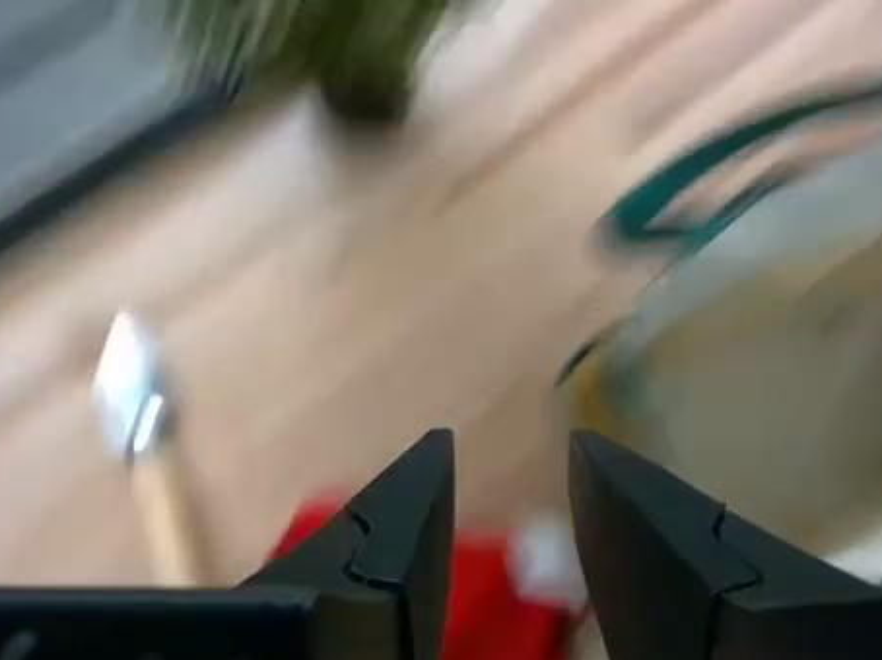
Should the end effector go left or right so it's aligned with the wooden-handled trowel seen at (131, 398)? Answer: left
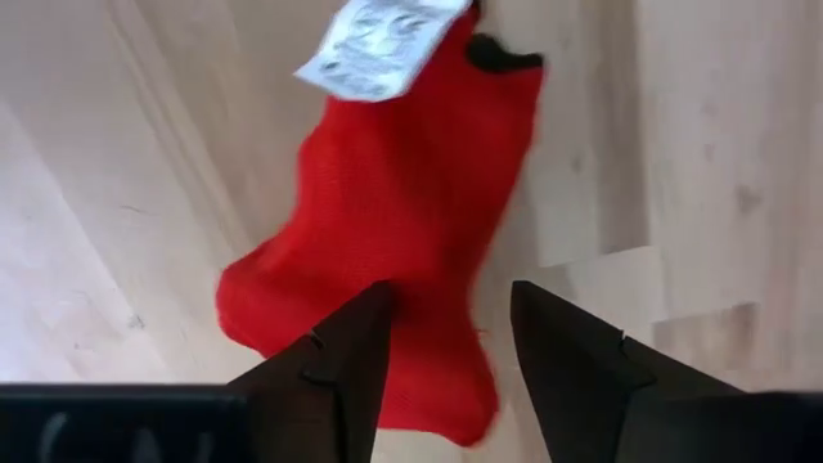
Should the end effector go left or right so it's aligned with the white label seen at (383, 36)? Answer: left
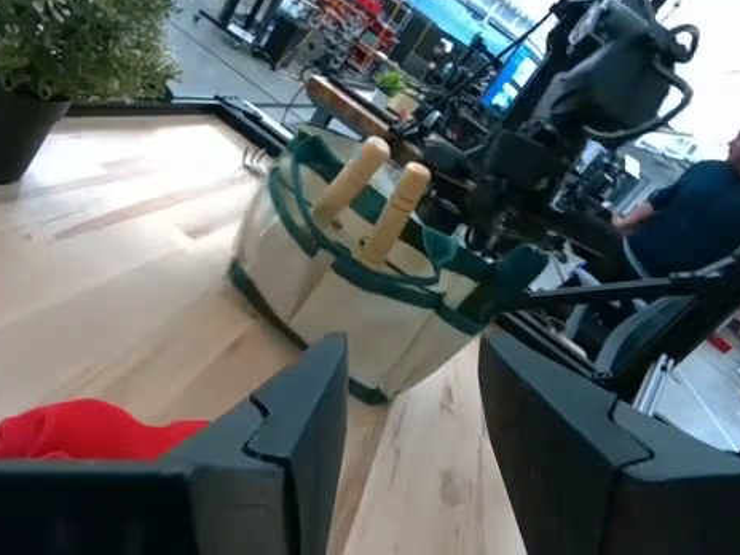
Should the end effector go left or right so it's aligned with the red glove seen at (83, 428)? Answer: left
